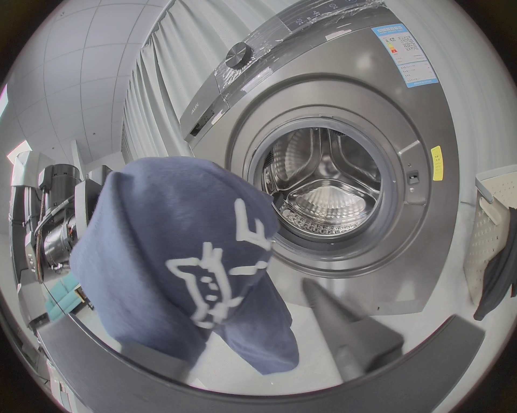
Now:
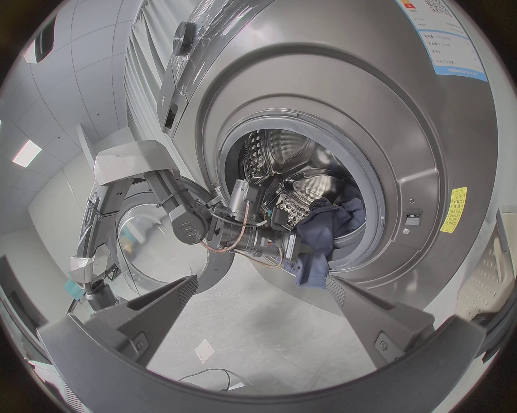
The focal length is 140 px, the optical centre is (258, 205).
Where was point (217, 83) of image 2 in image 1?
[266, 93]
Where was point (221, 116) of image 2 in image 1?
[262, 120]
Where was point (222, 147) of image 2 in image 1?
[259, 146]
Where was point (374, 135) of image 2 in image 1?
[379, 126]
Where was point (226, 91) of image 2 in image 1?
[272, 100]
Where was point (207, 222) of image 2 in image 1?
moved
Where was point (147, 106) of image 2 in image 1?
[147, 130]
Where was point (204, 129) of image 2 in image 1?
[239, 133]
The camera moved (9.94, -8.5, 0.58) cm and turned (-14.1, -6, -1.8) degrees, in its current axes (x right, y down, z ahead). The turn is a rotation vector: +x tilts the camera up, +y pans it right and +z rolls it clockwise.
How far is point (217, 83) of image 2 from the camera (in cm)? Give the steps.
Same point in image 1: (266, 93)
Lens distortion: too large to triangulate
Depth ≈ 15.3 cm
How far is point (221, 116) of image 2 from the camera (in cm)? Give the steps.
Same point in image 1: (262, 120)
Lens distortion: too large to triangulate
Depth ≈ 20.1 cm
